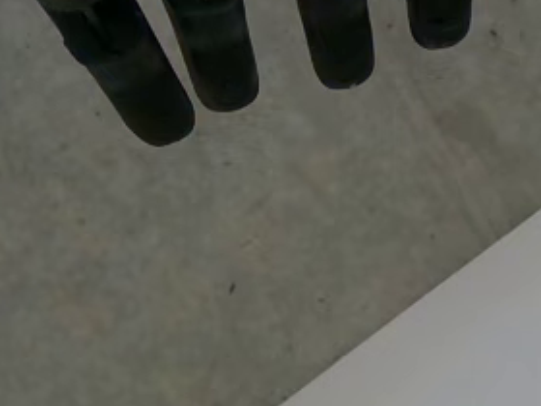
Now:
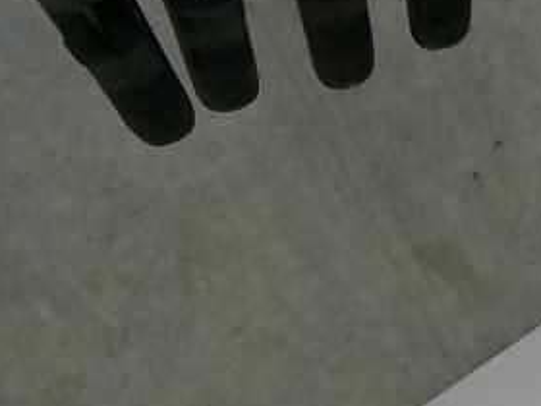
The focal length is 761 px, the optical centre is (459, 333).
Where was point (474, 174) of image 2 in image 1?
[491, 32]
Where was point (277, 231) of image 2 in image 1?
[290, 98]
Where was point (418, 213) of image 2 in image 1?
[435, 75]
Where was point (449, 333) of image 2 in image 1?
[473, 201]
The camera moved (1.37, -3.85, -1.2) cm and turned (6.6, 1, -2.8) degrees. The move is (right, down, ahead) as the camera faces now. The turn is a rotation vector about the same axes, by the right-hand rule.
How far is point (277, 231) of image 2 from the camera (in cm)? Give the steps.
Same point in image 1: (290, 98)
Lens distortion: small
With the camera's turn undone = (290, 98) rotated by (-6.6, -1, 2.8) degrees = (290, 182)
Parallax in y = 182 - 231 = -49 px
Pixels from centre = 182 - 333 = -151 px
Depth = (focal length * move down - pixels from centre * move ahead) / parallax = (761 * (-3.85) - (-151) * (-1.2)) / (-49) = (-2929.85 - 181.2) / (-49) = -3111.05 / (-49) = 63.5 cm
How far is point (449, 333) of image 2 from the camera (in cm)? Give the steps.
Same point in image 1: (473, 201)
Lens distortion: small
With the camera's turn undone = (473, 201) rotated by (-6.6, -1, 2.8) degrees = (464, 290)
Parallax in y = 290 - 333 = -43 px
Pixels from centre = 290 - 333 = -43 px
Depth = (focal length * move down - pixels from centre * move ahead) / parallax = (761 * (-3.85) - (-43) * (-1.2)) / (-43) = (-2929.85 - 51.6) / (-43) = -2981.45 / (-43) = 69.3 cm
